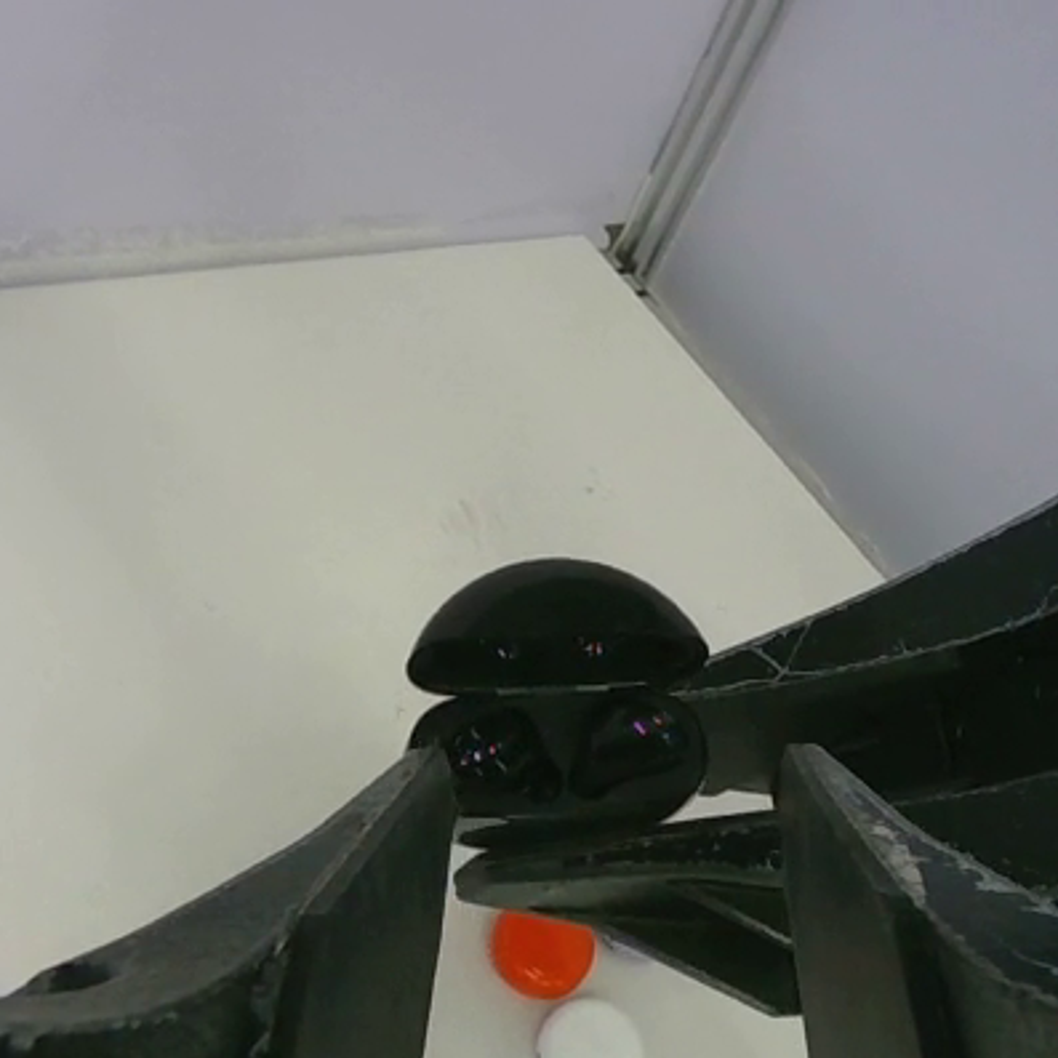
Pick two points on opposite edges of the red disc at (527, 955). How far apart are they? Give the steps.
True size ≈ 4.8 cm
Edges: (488, 947), (590, 969)
Size in pixels = √((590 − 488)² + (969 − 947)²) = 104 px
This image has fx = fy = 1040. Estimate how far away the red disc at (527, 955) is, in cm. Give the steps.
Depth = focal length × true size ÷ size in pixels = 1040 × 4.8 ÷ 104 = 48.0 cm
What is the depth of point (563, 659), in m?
0.158
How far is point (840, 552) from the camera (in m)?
0.763
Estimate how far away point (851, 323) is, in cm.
80.1
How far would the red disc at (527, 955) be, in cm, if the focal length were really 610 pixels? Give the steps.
Depth = focal length × true size ÷ size in pixels = 610 × 4.8 ÷ 104 = 28.2 cm
